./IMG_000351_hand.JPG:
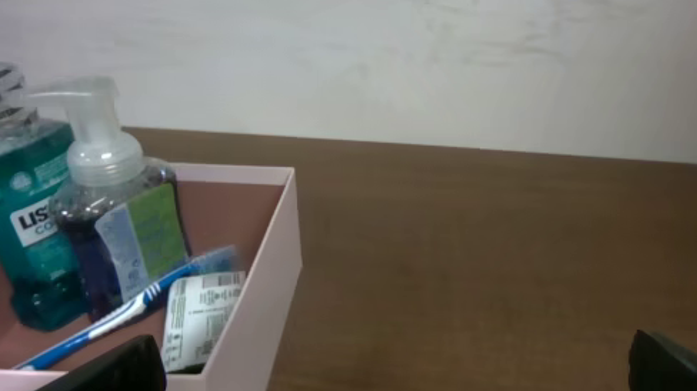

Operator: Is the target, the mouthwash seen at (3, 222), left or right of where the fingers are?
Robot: Left.
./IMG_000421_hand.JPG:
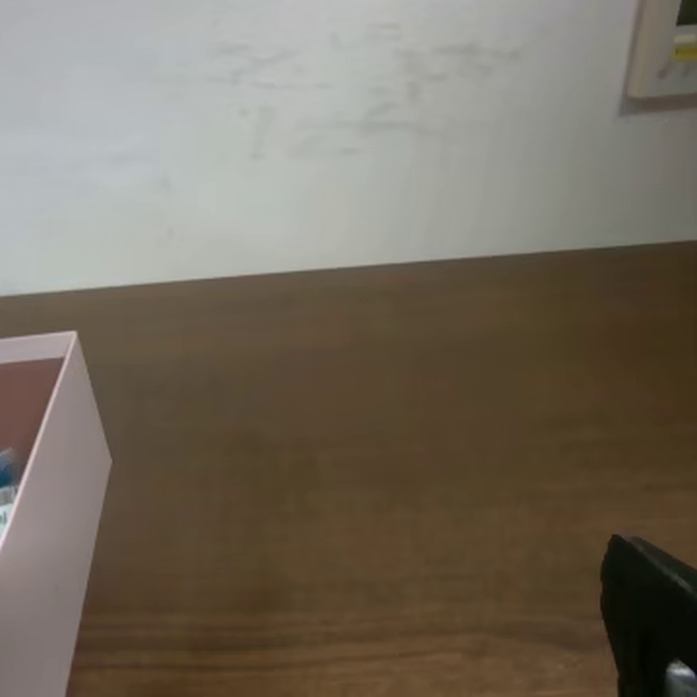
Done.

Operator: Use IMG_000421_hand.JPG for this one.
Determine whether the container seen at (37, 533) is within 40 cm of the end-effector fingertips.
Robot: Yes.
